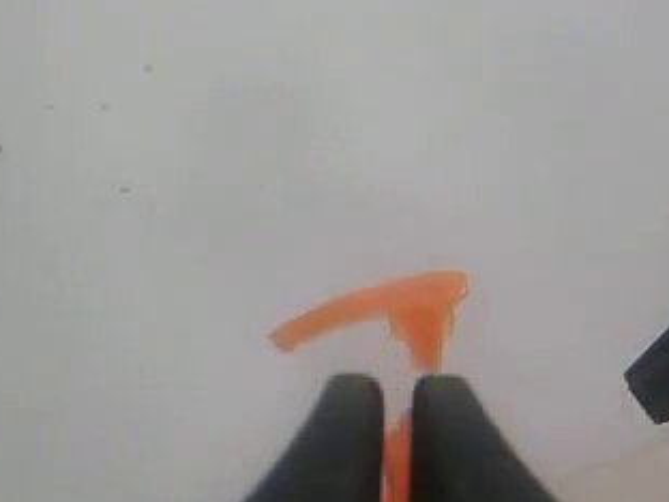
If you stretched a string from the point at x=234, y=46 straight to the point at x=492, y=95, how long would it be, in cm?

Roughly 17.4 centimeters.

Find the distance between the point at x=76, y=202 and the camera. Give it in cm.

Roughly 60.6 centimeters.

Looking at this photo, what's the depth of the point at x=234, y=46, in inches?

Roughly 24.6 inches.

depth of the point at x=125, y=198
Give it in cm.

Roughly 61.5 centimeters.

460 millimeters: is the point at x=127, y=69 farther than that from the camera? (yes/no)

Yes.

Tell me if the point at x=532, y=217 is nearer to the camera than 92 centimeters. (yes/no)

Yes.

